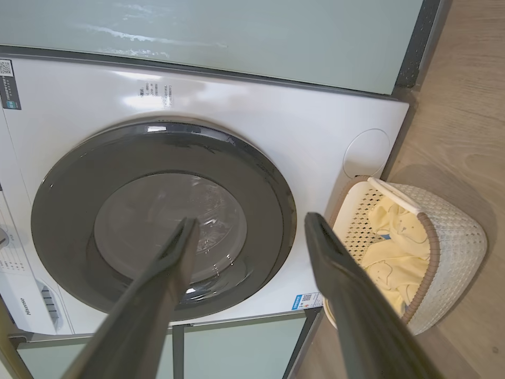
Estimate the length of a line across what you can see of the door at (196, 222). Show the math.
Real size ≈ 45.7 cm
Edges: (34, 202), (294, 235)
Size in the image = √((294 − 34)² + (235 − 202)²) = 262 px
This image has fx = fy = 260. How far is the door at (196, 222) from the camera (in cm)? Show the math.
Depth = focal length × real size ÷ size in the image = 260 × 45.7 ÷ 262 = 45.4 cm
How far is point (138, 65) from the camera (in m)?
0.364
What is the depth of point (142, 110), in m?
0.390
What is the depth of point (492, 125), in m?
0.388
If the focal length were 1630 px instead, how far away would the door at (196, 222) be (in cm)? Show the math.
Depth = focal length × real size ÷ size in the image = 1630 × 45.7 ÷ 262 = 284.3 cm
